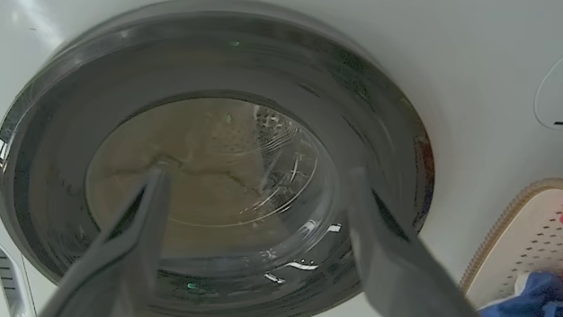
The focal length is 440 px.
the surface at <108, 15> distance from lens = 40 centimetres
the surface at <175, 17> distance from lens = 36 centimetres
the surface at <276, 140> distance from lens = 55 centimetres
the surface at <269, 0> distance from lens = 41 centimetres
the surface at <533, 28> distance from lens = 46 centimetres
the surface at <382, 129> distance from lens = 45 centimetres
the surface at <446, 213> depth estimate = 60 centimetres
